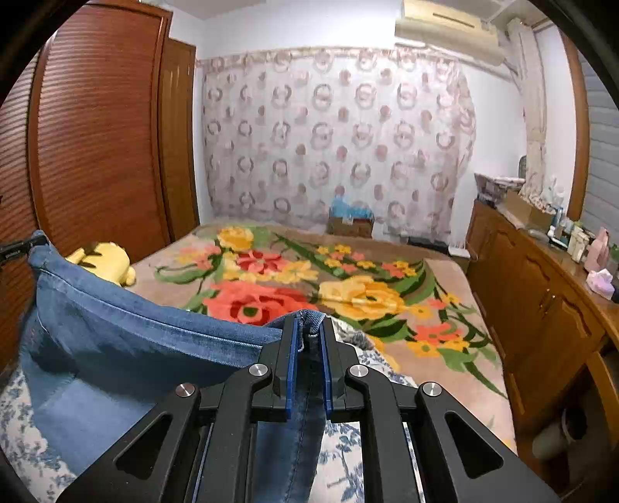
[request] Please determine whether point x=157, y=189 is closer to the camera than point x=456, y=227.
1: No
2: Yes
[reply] 2
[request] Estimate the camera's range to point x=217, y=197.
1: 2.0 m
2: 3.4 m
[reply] 1
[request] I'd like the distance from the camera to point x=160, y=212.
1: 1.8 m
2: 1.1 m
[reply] 2
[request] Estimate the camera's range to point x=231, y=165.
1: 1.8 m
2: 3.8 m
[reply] 1
